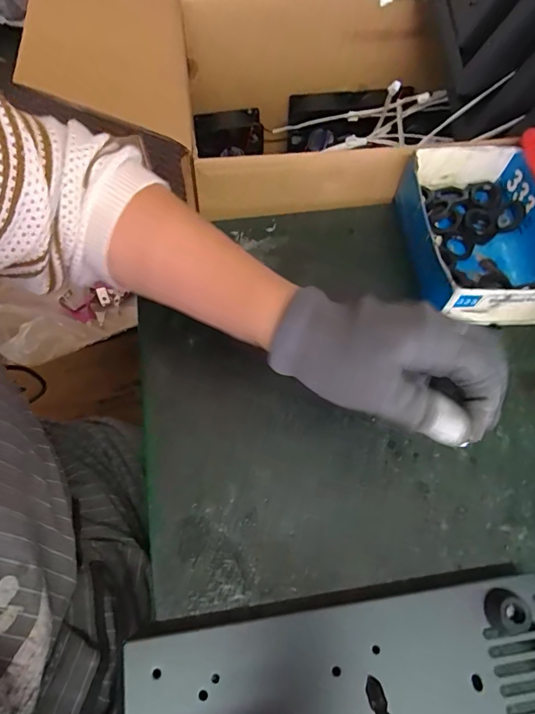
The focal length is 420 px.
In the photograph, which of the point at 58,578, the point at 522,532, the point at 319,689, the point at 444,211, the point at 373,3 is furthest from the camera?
the point at 373,3

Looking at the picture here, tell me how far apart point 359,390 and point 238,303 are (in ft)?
0.319

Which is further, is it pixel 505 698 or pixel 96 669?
pixel 96 669

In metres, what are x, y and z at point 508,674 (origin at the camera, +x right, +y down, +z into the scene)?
(0.146, 0.192, 0.241)

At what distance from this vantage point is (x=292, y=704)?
23.1 cm

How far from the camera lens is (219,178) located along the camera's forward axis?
40.8 cm

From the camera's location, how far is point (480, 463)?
0.313 meters

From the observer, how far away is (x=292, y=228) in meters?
0.421

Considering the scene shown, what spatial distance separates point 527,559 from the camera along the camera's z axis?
0.935 ft

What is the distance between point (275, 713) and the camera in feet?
0.751

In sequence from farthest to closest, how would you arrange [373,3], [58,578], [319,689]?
[373,3], [58,578], [319,689]

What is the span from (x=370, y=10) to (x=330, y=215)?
30.4 cm

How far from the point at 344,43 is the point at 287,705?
73.4 centimetres

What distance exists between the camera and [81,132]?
11.54 inches

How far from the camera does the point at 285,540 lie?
285 mm

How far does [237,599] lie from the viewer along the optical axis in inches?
10.50

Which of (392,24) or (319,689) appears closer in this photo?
(319,689)

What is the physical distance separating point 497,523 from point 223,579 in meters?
0.198

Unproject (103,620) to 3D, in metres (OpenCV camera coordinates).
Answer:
(-0.124, 0.200, 0.301)

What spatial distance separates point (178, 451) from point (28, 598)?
13.1 cm

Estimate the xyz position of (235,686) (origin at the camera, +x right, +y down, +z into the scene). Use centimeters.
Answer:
(-1.9, 19.6, 23.5)

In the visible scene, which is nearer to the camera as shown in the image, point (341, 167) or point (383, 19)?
point (341, 167)

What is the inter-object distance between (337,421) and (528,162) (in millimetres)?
286
